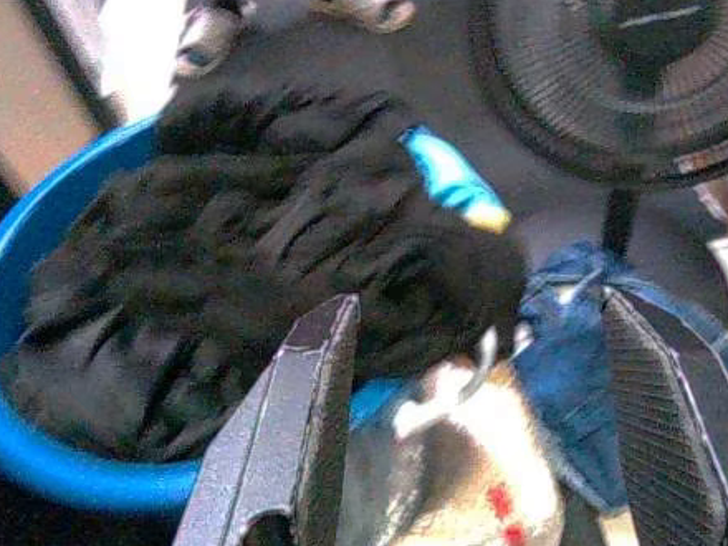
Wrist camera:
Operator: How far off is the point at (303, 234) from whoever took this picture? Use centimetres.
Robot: 32.3 centimetres
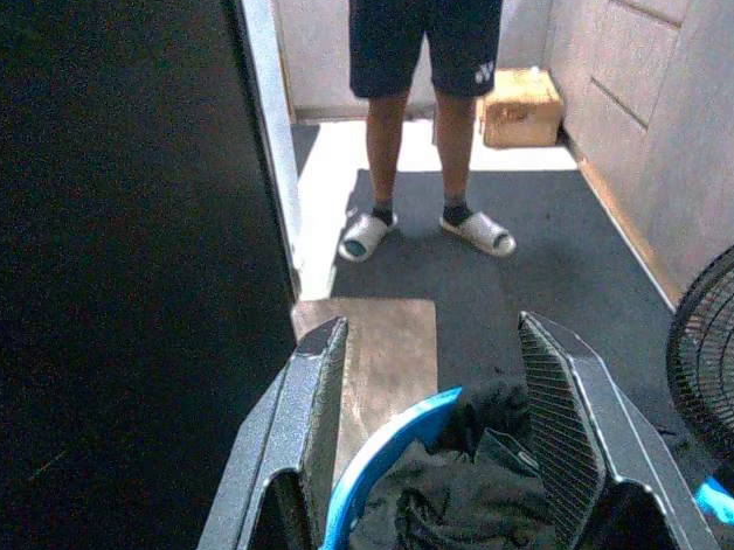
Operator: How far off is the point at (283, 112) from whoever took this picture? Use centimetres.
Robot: 104.6 centimetres
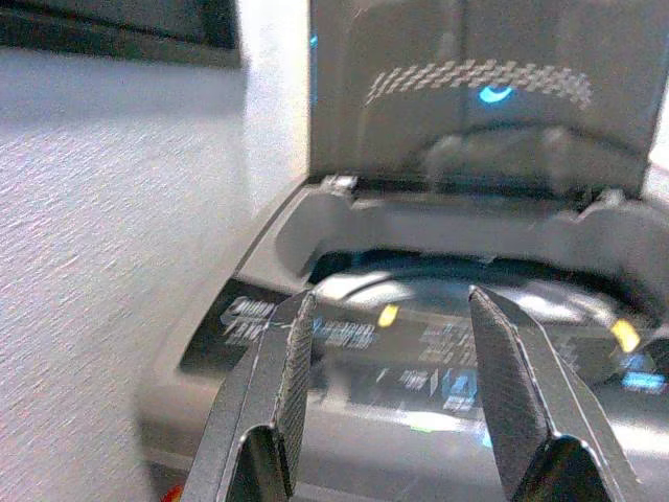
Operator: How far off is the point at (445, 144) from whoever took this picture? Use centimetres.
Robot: 56.2 centimetres
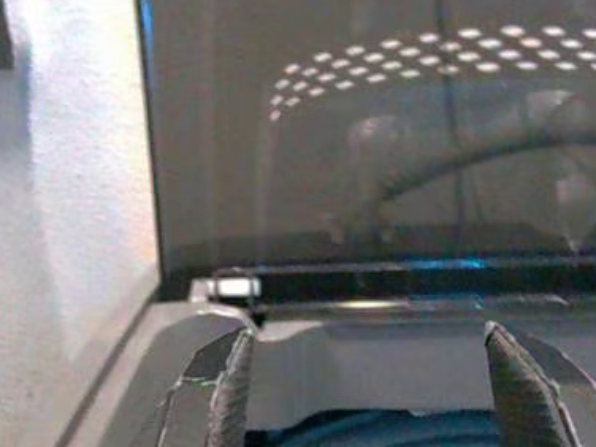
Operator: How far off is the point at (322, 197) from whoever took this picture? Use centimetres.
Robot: 42.5 centimetres
